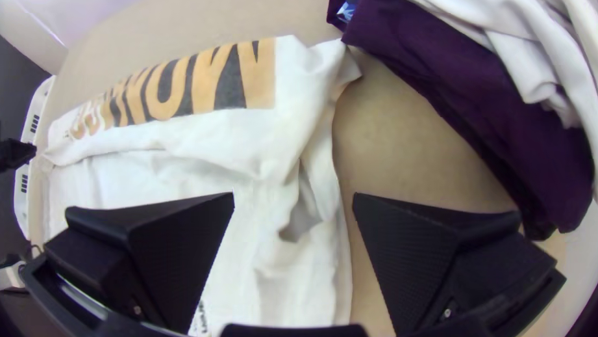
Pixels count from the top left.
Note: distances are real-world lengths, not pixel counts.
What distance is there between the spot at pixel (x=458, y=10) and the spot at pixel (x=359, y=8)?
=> About 8.1 cm apart.
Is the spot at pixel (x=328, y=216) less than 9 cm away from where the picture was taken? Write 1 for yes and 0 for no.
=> 0
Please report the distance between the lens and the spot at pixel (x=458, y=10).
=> About 8.5 cm.
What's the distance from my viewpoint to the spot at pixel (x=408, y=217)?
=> Somewhere near 6.8 cm.
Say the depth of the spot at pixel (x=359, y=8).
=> 13.8 cm from the camera.
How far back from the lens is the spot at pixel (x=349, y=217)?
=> The camera is 18.0 cm from the spot at pixel (x=349, y=217).
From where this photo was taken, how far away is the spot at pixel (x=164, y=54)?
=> It's roughly 24.6 cm from the lens.
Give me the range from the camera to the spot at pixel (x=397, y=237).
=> Depth: 7.4 cm.
